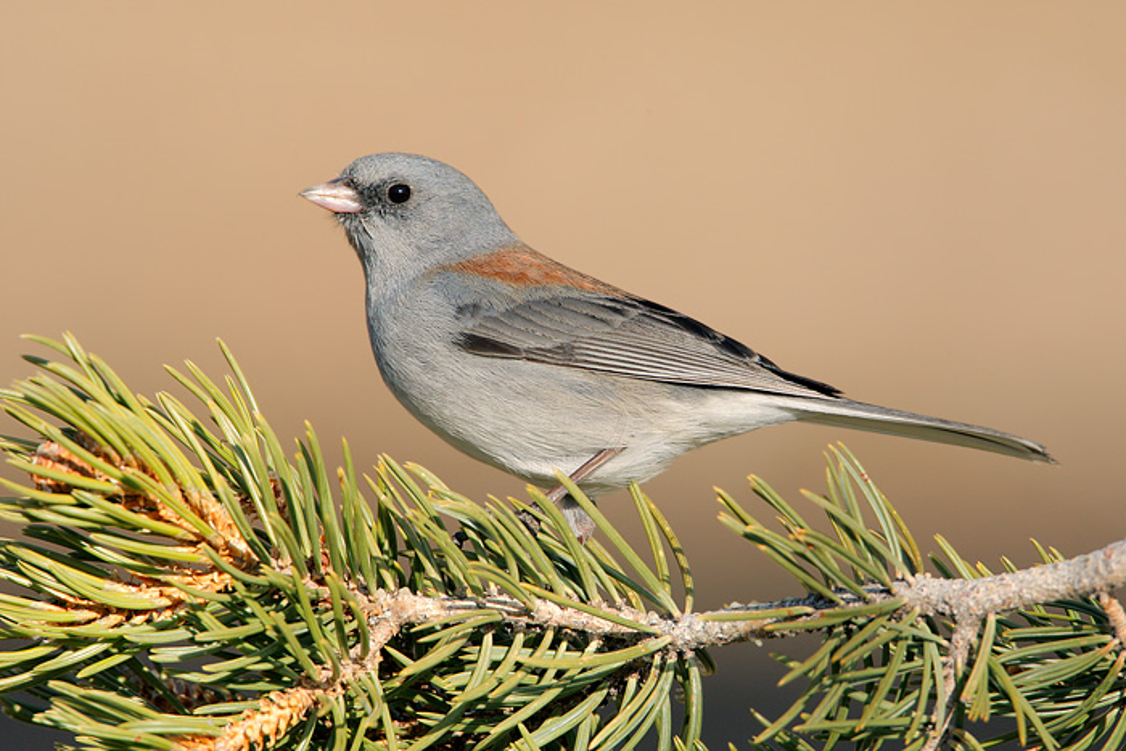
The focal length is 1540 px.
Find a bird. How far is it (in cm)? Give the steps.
Location: (563, 346)
Opposite edges: (306, 198), (1052, 462)
Size in the image = √((1052 − 306)² + (462 − 198)²) = 791 px
Actual size ≈ 14.5 cm
Depth = focal length × actual size / size in the image = 1540 × 14.5 / 791 = 28.2 cm
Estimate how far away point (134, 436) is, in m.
0.181
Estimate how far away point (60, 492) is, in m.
0.181
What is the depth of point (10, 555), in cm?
18.3
